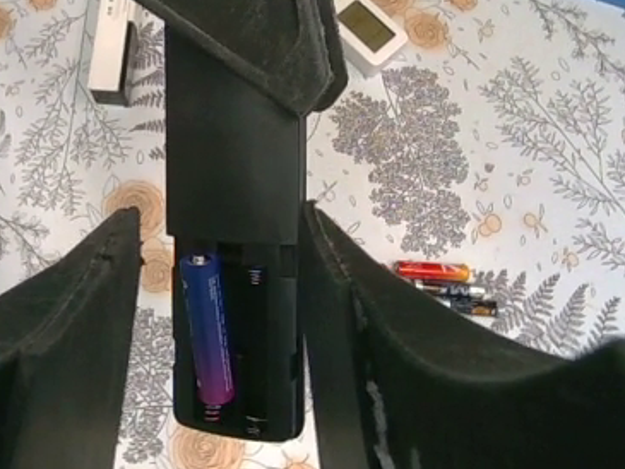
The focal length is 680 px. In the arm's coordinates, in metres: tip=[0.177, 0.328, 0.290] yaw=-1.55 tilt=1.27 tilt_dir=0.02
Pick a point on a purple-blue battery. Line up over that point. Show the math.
Purple-blue battery: pixel (199, 269)
Where the gripper would land: (221, 254)
Error right in the picture: about -0.006 m
Error up in the picture: about -0.005 m
Picture right, in the arm's axes = (cos(yaw), sin(yaw)) = (cos(-1.55), sin(-1.55)) = (0.021, -1.000)
Picture up, in the arm's axes = (-sin(yaw), cos(yaw)) = (1.000, 0.021)
Move = error right * picture right + error up * picture up = -0.006 * (0.021, -1.000) + (-0.005) * (1.000, 0.021) = (-0.005, 0.006) m
Goal = tip + move = (0.177, 0.328) + (-0.005, 0.006) = (0.172, 0.334) m
Distance to move = sqrt((-0.005)^2 + 0.006^2) = 0.008 m
Lined up already (within 0.02 m)? 0.008 < 0.02, so yes
